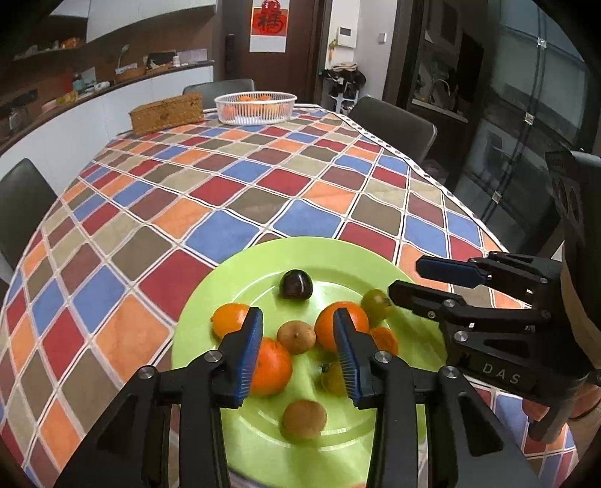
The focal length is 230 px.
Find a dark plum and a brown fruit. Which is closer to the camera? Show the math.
Dark plum: at (296, 284), depth: about 18.6 cm
Brown fruit: at (296, 337), depth: about 15.4 cm
Depths: 15.4 < 18.6
Closer to the camera: brown fruit
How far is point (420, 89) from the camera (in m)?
1.781
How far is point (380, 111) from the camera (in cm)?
58.1
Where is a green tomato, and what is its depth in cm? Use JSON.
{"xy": [376, 302], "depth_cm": 17.6}
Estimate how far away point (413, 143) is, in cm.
48.2
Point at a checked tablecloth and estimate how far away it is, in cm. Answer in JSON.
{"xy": [233, 195], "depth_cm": 31.2}
